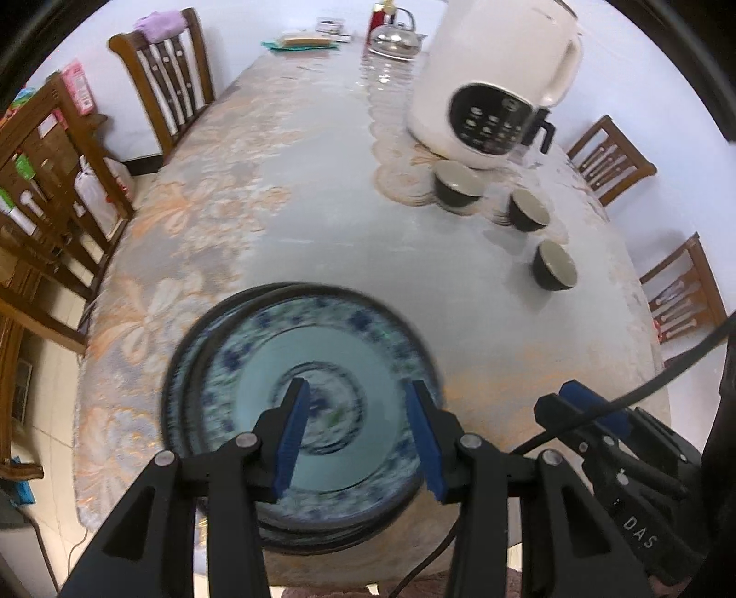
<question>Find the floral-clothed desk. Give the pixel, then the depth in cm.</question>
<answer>322,221, 24.0 centimetres</answer>
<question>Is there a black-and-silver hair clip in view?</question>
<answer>No.</answer>
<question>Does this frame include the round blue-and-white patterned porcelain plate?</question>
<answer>Yes.</answer>
